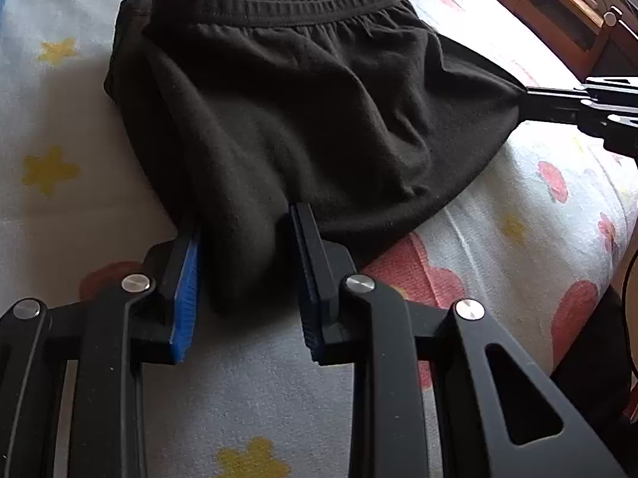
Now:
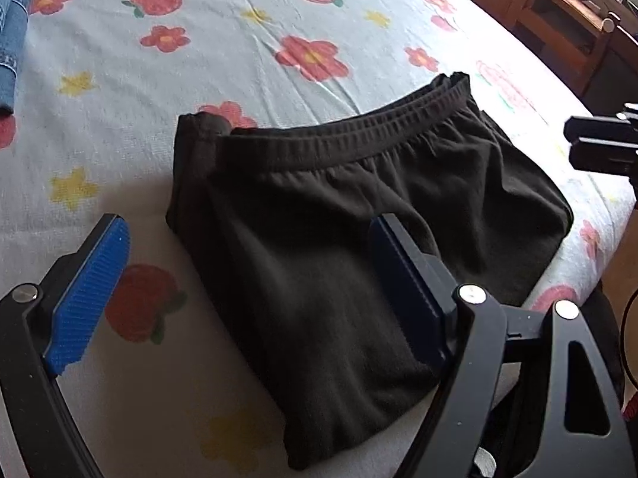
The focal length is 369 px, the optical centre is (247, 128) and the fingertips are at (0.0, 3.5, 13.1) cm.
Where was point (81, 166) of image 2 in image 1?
[58, 143]
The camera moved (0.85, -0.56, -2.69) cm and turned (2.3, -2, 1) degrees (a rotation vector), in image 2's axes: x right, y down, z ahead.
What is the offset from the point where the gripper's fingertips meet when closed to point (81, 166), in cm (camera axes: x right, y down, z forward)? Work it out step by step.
Same point in image 1: (58, 143)
Lens distortion: too large to triangulate
Depth by eye ≈ 17.1 cm
Right of the camera ≈ -8.3 cm
Down from the camera ≈ 1.9 cm
From the fingertips = (right, down, depth) − fingertips = (-8.3, 1.9, 17.1) − (0.0, 3.5, 13.1) = (-8.3, -1.6, 4.0) cm
Would closing now pinch that exact spot? no
